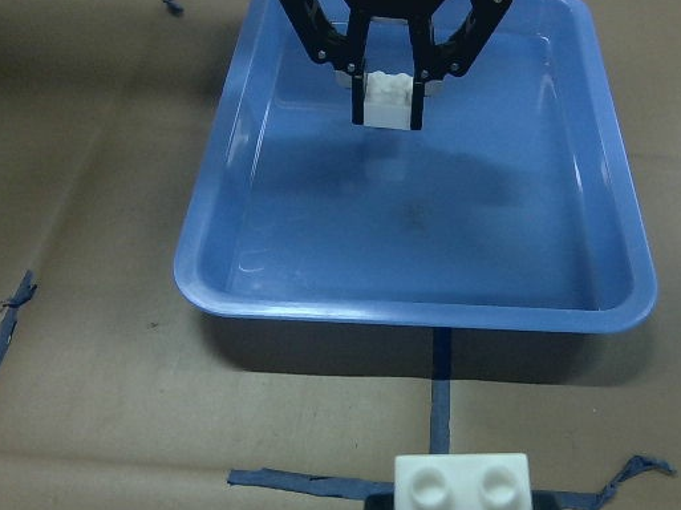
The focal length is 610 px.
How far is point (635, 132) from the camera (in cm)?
45.9
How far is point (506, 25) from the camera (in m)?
0.513
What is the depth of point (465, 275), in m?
0.372
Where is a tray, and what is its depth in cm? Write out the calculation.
Pixel: (490, 218)
Opposite edges: (203, 162), (627, 162)
Span in the image = 627 - 203 = 424 px
Physical span: about 26.5 cm
Depth = focal length * physical span / span in the image = 610 * 26.5 / 424 = 38.1 cm
